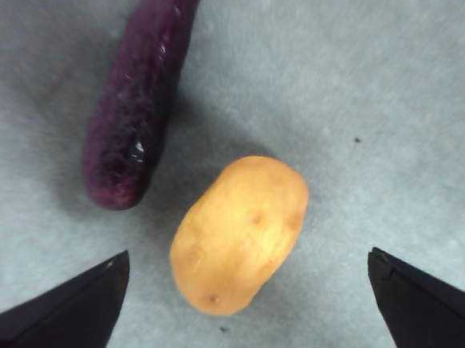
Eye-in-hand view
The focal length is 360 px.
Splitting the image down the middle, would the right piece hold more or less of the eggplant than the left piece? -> less
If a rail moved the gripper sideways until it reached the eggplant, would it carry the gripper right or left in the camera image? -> left
